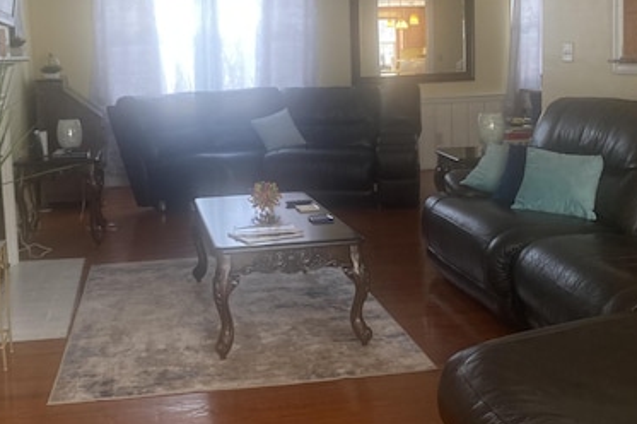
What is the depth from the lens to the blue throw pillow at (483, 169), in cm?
411.3
